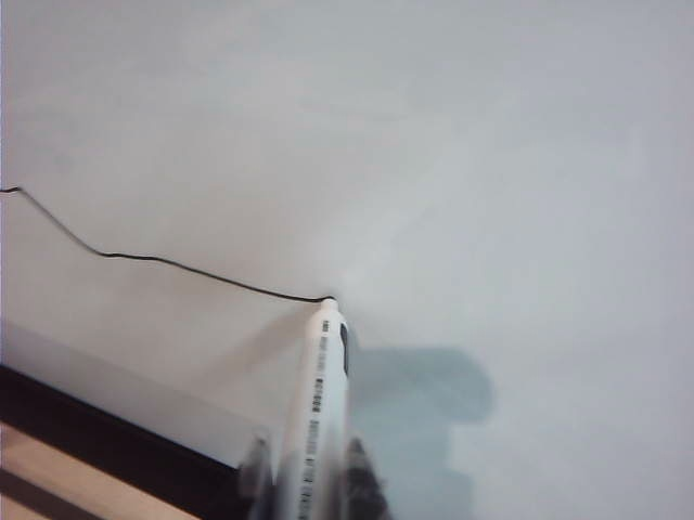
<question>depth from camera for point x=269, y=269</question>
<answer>roughly 8.1 inches</answer>
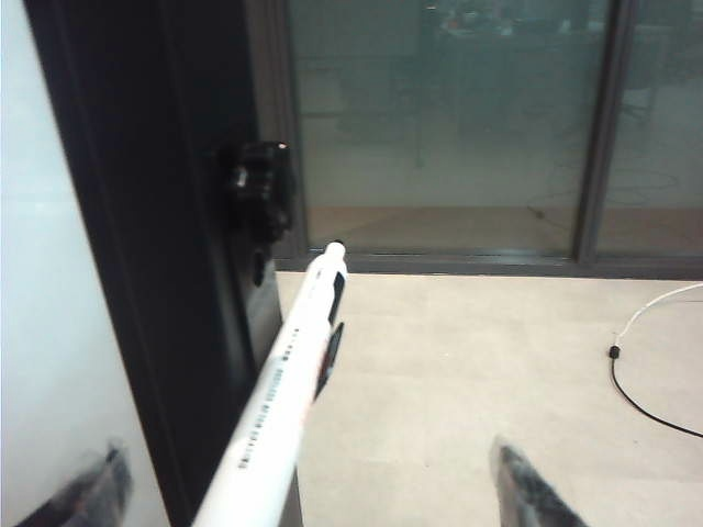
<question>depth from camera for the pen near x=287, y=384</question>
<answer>roughly 4.6 inches</answer>
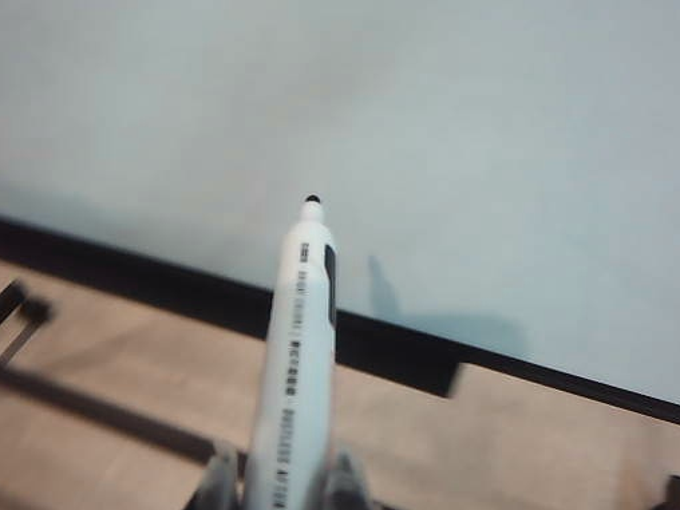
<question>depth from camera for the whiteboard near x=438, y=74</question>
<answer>roughly 12.8 inches</answer>
